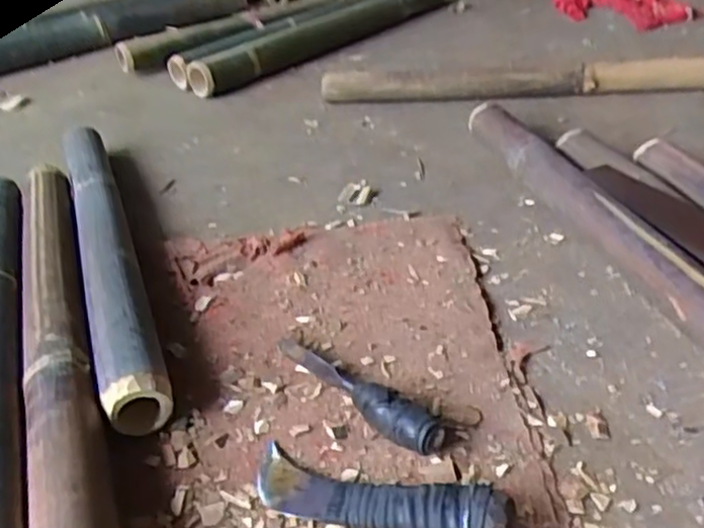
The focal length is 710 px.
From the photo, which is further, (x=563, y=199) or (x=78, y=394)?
(x=563, y=199)

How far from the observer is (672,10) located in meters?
1.300

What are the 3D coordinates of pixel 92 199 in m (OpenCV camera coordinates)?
(-0.315, -0.078, 0.867)

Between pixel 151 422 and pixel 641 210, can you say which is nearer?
pixel 151 422

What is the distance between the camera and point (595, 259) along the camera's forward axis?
0.767 metres

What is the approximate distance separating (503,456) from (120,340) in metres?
0.344

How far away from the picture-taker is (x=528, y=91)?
112.7 cm

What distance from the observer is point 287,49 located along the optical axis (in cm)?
146.2

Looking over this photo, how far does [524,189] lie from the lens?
2.932 feet

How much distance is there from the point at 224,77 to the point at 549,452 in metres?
1.026

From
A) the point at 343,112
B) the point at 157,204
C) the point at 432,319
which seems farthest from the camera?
the point at 343,112

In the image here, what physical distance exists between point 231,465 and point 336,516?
10.6 cm

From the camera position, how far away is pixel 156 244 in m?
0.867

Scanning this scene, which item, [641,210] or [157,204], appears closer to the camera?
[641,210]

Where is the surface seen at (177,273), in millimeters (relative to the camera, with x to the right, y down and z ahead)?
(-199, 11, 813)

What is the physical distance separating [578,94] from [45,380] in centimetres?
86.4

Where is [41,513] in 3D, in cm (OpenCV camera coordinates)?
(-21.6, 17.4, 49.7)

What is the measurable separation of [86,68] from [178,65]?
8.94 inches

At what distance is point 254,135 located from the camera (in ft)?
3.841

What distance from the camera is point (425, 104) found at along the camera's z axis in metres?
1.178

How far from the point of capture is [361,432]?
605 millimetres

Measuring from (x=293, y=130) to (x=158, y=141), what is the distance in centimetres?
23.0

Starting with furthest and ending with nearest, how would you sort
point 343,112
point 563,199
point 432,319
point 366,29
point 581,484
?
point 366,29
point 343,112
point 563,199
point 432,319
point 581,484
